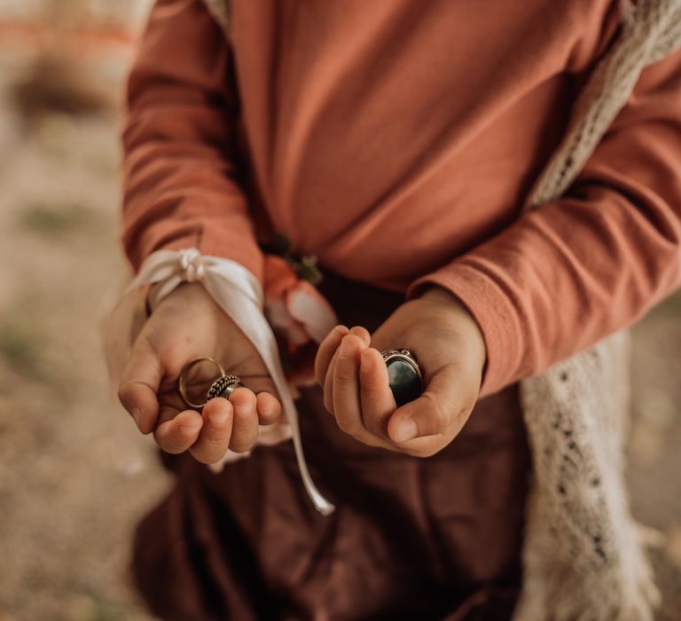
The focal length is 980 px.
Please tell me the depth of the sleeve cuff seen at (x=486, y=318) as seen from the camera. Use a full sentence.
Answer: From the lens, the sleeve cuff seen at (x=486, y=318) is about 41.5 cm away.
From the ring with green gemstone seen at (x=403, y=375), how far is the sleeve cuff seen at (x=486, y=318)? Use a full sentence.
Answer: The distance of the ring with green gemstone seen at (x=403, y=375) from the sleeve cuff seen at (x=486, y=318) is about 4.8 cm.
